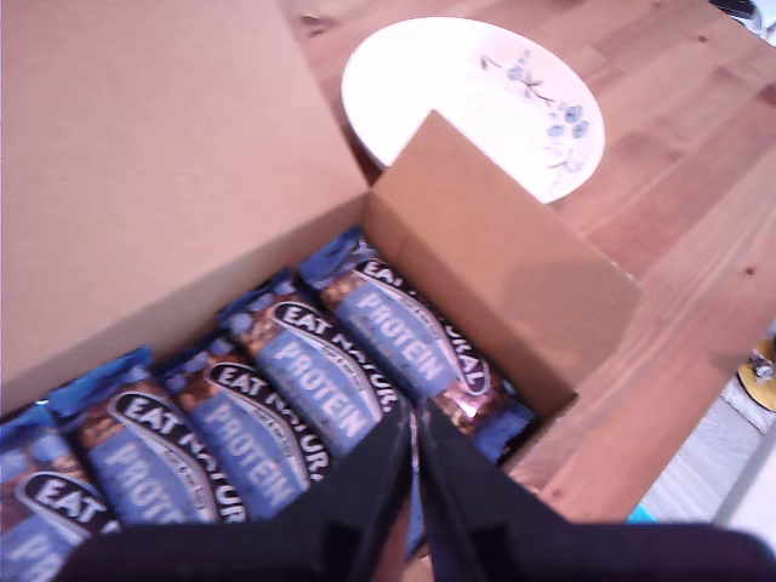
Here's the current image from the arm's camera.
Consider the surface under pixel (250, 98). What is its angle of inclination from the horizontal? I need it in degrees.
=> 31 deg
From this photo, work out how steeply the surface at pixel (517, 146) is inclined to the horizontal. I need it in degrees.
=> 3 deg
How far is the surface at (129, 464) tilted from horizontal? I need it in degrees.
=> 3 deg
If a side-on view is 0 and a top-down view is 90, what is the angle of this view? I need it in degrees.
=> 58 deg
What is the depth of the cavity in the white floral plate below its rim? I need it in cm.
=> 3 cm
